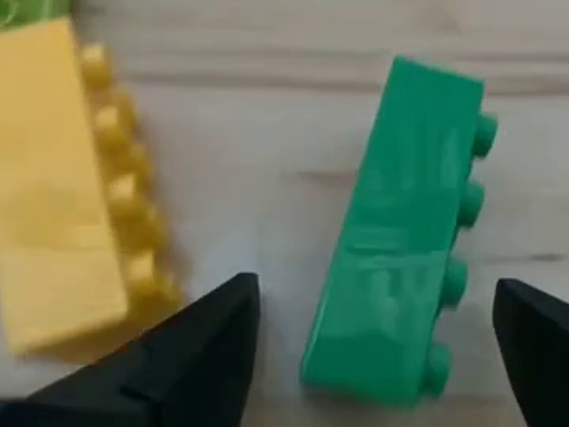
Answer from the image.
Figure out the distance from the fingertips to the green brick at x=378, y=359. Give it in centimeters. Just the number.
2.6
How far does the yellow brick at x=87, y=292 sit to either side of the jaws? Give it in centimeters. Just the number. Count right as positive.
-5.1
